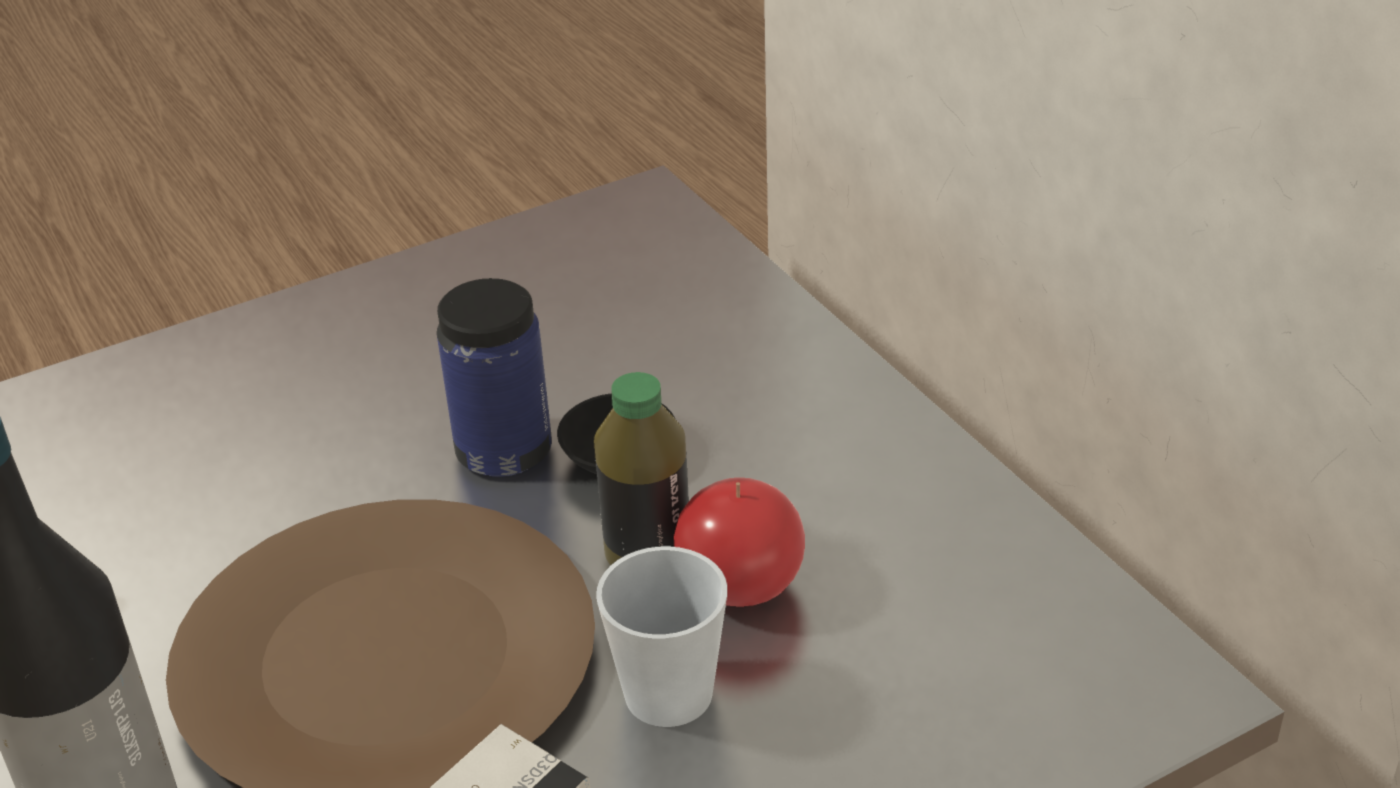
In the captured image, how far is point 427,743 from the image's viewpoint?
1046 mm

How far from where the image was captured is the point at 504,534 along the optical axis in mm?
1177

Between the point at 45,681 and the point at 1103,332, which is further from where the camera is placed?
the point at 1103,332

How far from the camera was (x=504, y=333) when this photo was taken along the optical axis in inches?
46.04

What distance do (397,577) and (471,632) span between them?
0.241 ft

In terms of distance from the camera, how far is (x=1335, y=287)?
1.06 metres

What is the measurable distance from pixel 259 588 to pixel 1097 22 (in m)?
0.65

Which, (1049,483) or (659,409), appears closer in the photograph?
(659,409)

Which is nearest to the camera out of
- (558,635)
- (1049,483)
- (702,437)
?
(558,635)

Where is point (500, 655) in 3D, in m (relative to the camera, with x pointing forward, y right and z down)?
(1.104, -0.122, 0.159)

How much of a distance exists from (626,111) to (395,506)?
2303 mm

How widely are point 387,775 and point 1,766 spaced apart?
23.2cm

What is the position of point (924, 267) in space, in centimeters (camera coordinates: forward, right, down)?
(145.8, 18.1, -10.2)

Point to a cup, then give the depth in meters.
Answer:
[664,605], 1.074 meters

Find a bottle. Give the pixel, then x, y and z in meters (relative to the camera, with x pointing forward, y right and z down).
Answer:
[639,469], at (1.103, -0.037, 0.046)

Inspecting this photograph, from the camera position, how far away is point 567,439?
4.090ft

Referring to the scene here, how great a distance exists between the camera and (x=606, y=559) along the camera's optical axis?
3.851ft

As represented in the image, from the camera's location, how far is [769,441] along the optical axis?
1.26 metres

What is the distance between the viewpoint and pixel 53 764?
90.1cm
